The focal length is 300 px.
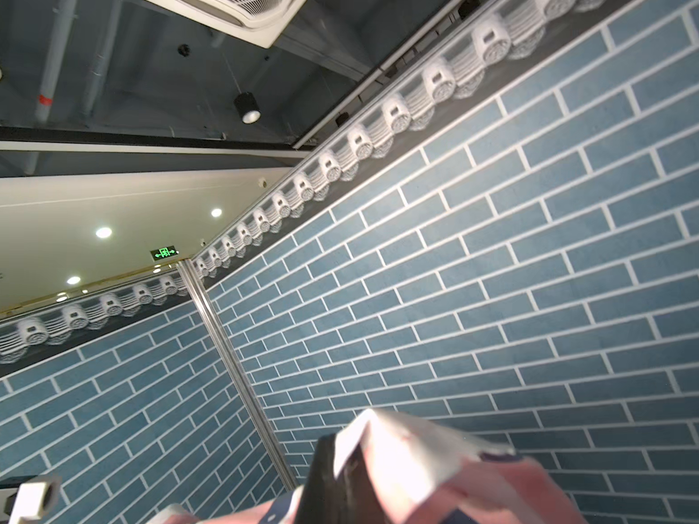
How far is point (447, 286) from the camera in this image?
57.8 cm

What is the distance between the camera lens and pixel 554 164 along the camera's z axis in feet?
1.49

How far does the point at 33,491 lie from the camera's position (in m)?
0.27

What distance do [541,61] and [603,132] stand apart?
0.12 m

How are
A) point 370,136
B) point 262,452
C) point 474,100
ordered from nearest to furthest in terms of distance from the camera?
point 474,100, point 370,136, point 262,452

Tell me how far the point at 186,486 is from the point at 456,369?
0.75 meters

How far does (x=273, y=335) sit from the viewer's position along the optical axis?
33.54 inches

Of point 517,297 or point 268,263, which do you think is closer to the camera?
point 517,297

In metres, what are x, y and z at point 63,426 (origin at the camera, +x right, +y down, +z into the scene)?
(-0.627, 0.337, 0.606)

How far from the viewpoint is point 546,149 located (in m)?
0.45

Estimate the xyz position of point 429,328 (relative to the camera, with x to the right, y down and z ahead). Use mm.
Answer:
(159, 126, 619)

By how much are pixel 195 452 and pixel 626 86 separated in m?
1.11

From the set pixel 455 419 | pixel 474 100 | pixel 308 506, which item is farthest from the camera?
pixel 455 419

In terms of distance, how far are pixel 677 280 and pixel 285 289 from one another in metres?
0.70

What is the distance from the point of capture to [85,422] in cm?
63.7

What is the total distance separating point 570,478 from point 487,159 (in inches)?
21.98

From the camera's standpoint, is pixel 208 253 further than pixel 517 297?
Yes

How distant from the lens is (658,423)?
1.573 ft

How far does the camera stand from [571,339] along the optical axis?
503 millimetres

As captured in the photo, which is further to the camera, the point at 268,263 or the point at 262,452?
the point at 262,452

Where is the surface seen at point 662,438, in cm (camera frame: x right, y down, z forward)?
(47.2, 25.0, 48.4)

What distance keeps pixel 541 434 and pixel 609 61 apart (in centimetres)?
54.9

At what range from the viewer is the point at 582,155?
1.433 feet
